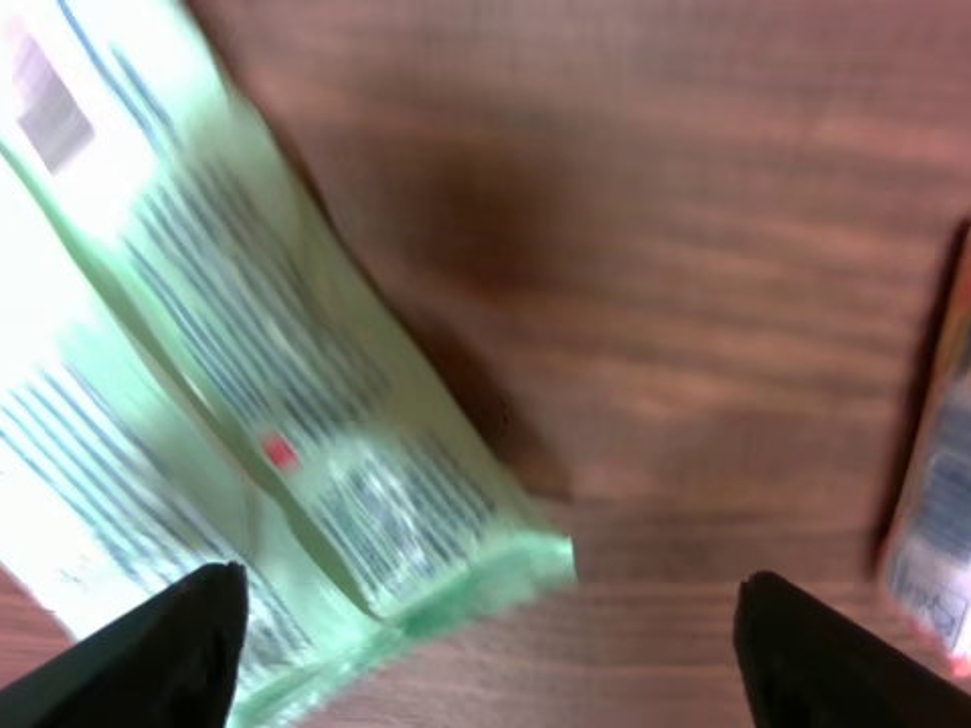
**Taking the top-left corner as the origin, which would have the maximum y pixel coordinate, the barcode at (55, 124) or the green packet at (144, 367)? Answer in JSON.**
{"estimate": "the green packet"}

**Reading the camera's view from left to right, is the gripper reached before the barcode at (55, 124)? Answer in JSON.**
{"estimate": "no"}

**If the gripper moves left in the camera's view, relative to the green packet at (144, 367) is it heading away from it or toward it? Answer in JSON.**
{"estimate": "toward it"}

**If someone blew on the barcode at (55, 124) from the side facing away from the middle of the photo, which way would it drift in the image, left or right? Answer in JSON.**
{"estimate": "right"}

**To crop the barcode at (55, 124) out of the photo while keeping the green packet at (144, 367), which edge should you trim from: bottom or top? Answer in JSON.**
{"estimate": "top"}

